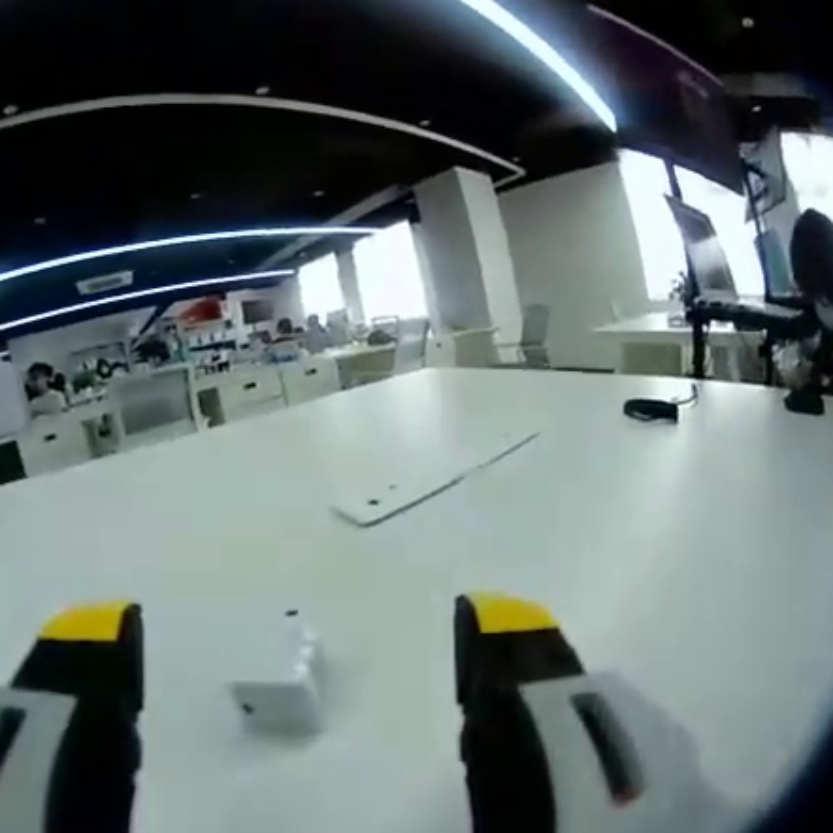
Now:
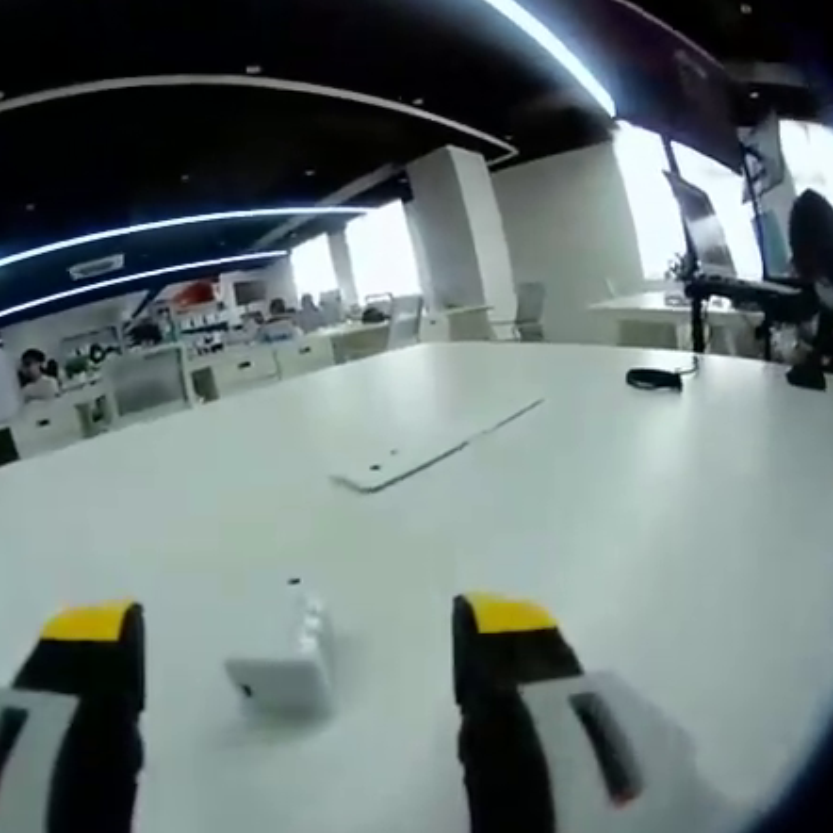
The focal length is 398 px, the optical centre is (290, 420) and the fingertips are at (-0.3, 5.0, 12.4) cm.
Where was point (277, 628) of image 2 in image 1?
[274, 655]
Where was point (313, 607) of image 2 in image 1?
[308, 639]
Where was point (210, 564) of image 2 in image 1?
[213, 590]
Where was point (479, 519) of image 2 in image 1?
[472, 553]
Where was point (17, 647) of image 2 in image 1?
[17, 650]
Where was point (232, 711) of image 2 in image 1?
[235, 727]
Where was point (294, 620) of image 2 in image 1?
[290, 650]
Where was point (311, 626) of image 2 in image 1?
[305, 655]
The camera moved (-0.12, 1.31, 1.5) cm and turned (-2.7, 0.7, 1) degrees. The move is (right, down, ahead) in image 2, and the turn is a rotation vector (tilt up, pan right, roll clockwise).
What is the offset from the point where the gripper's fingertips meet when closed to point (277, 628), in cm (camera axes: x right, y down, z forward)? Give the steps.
In image 1: (274, 655)
Lens distortion: too large to triangulate
Depth ≈ 13.2 cm
Right of the camera ≈ -0.5 cm
Down from the camera ≈ 7.6 cm
Offset = (right, down, depth) - fingertips = (-0.5, 7.6, 13.2) - (-0.3, 5.0, 12.4) = (-0.2, 2.6, 0.8) cm
Between the fingers? no
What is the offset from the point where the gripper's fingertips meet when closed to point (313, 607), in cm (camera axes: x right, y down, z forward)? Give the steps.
In image 1: (308, 639)
Lens distortion: too large to triangulate
Depth ≈ 14.2 cm
Right of the camera ≈ 0.9 cm
Down from the camera ≈ 7.3 cm
Offset = (right, down, depth) - fingertips = (0.9, 7.3, 14.2) - (-0.3, 5.0, 12.4) = (1.2, 2.3, 1.8) cm
Between the fingers? no
